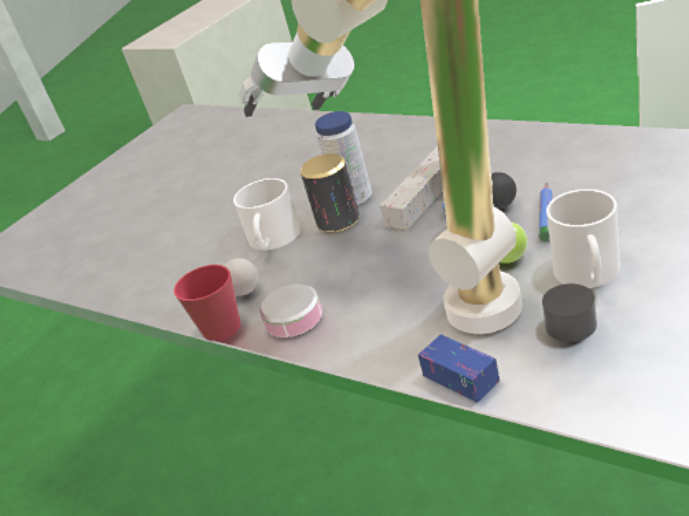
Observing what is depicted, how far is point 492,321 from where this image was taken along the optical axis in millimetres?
1028

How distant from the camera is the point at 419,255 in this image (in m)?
1.224

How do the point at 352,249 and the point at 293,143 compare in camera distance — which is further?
the point at 293,143

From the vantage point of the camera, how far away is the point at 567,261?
1056mm

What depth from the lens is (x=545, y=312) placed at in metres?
0.994

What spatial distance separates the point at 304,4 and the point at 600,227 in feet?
1.477

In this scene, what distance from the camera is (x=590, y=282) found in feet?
3.481

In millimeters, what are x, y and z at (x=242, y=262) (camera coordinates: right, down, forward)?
(-153, 7, 1226)

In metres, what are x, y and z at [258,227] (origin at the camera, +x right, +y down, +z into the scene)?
(-0.135, -0.048, 1.285)

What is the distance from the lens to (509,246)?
3.341 feet

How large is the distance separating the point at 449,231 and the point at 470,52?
0.774 ft

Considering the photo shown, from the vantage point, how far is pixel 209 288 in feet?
3.923

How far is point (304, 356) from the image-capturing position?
1096mm

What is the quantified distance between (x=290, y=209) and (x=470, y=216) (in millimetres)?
442

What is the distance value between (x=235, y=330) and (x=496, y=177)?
456 mm

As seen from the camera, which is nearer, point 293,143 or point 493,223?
point 493,223
